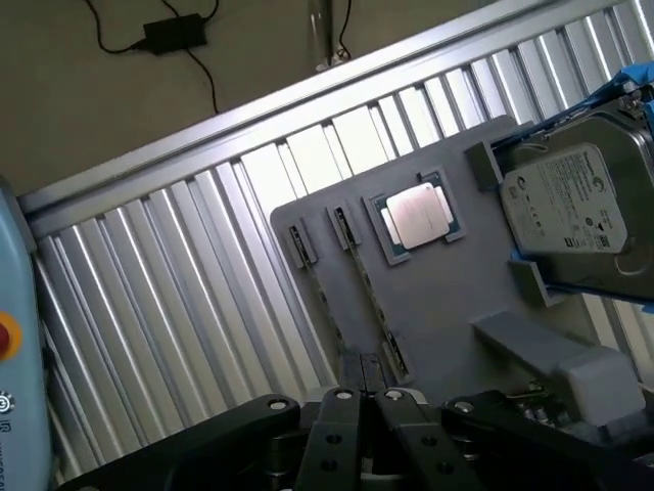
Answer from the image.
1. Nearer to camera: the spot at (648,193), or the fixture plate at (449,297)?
The spot at (648,193) is in front.
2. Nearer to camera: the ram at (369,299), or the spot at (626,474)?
The spot at (626,474) is in front.
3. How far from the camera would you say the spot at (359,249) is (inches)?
It's about 12.4 in away.
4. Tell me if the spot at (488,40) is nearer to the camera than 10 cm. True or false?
false
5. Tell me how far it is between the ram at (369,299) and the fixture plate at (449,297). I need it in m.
They're about 0.063 m apart.
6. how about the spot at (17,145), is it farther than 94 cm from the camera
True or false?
true
